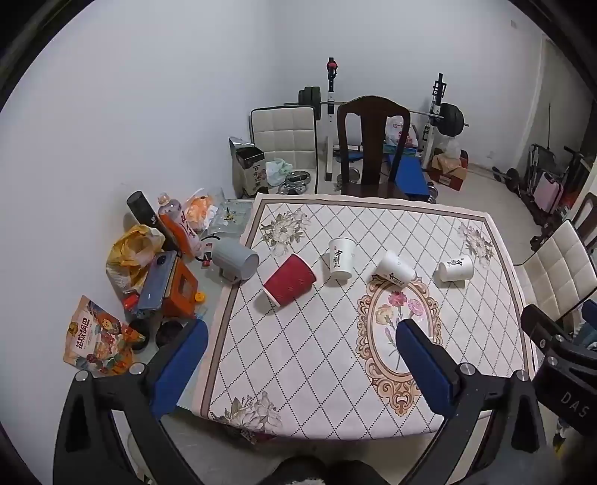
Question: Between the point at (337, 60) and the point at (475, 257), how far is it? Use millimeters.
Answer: 2026 mm.

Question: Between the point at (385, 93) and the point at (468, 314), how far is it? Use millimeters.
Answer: 2154 mm.

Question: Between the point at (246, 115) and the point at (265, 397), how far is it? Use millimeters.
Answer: 1378 mm.

